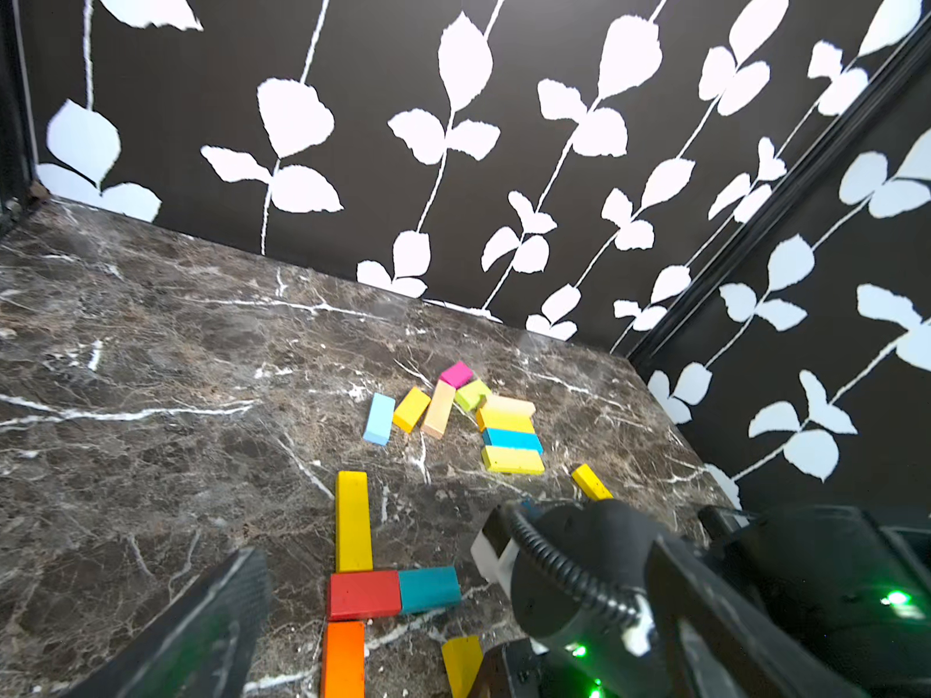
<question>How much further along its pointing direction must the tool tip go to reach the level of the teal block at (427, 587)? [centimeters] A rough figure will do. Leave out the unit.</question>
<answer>16</answer>
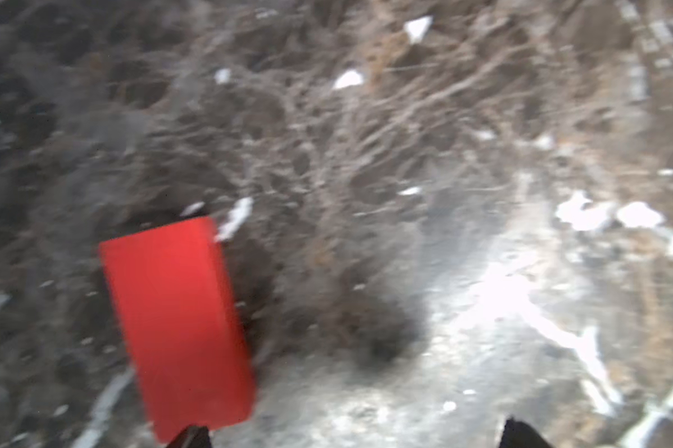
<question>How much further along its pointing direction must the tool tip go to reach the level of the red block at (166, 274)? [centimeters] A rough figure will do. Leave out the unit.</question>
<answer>3</answer>
